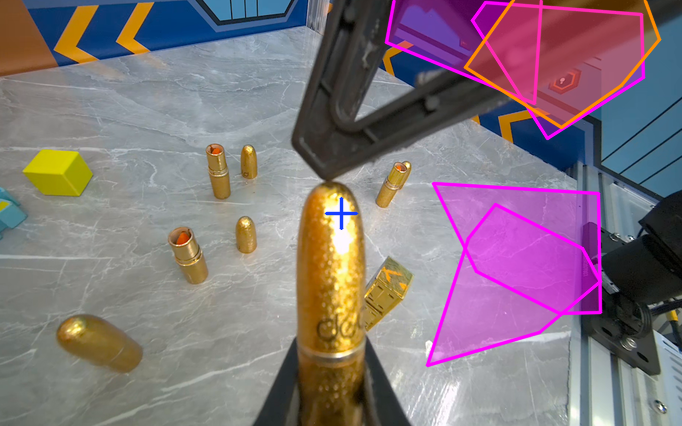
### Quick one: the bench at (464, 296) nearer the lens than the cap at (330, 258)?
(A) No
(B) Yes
(A)

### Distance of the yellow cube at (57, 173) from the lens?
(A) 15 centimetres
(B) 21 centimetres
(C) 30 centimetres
(B)

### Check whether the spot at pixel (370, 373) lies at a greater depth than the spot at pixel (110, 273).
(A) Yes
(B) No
(B)

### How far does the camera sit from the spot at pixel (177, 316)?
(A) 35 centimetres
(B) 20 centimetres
(B)

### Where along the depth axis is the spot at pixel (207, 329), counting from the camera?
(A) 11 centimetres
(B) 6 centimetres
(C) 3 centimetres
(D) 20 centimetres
(D)

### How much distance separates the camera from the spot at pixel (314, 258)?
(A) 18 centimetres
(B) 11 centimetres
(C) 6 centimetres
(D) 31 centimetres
(C)

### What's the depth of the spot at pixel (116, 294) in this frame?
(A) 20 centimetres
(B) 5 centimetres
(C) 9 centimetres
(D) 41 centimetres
(A)

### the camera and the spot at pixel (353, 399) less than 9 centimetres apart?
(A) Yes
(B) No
(A)

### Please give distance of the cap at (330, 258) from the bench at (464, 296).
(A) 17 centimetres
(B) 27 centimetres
(B)

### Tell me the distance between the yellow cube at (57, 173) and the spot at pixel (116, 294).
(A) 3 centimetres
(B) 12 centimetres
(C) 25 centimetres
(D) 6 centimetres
(B)

